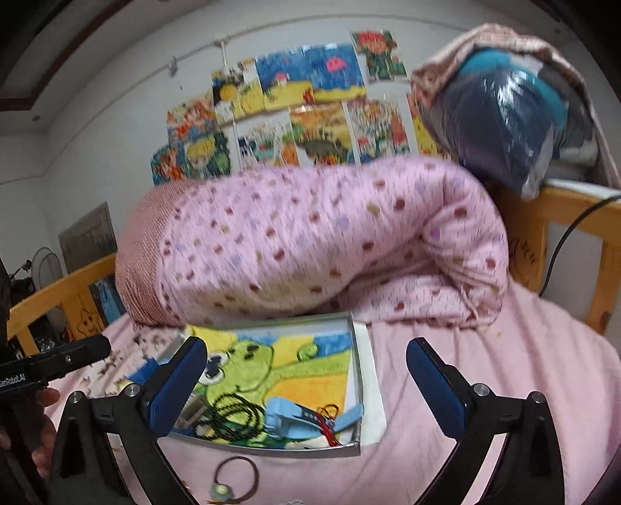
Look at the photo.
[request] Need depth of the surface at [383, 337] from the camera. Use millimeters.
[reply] Around 361mm.
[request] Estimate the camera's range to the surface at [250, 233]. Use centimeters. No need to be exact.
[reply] Approximately 41cm.
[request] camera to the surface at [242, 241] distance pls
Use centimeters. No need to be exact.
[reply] That's 40cm.
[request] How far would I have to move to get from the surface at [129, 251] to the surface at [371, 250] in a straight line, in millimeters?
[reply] The distance is about 589mm.
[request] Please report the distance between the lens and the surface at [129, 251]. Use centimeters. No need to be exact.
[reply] Somewhere near 51cm.
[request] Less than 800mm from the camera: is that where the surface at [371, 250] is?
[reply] Yes.
